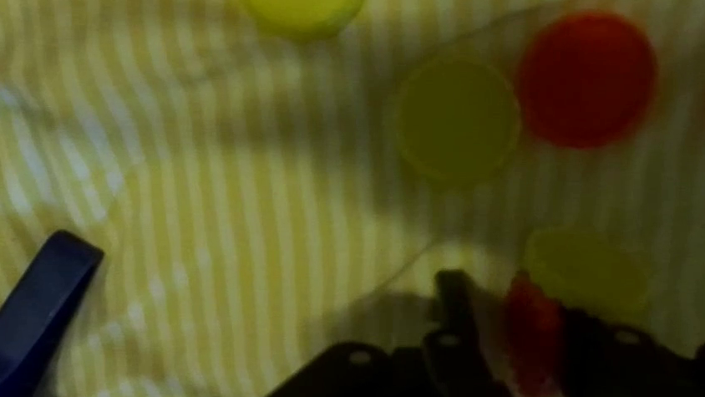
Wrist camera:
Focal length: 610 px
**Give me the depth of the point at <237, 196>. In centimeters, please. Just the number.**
17.1

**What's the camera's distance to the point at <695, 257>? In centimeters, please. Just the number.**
15.2

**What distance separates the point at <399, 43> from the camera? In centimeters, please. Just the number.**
15.2

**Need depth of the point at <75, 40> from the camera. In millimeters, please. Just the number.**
165

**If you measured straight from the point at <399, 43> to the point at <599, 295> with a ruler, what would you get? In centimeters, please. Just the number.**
7.8

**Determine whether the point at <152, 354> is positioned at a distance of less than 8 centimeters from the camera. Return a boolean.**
false

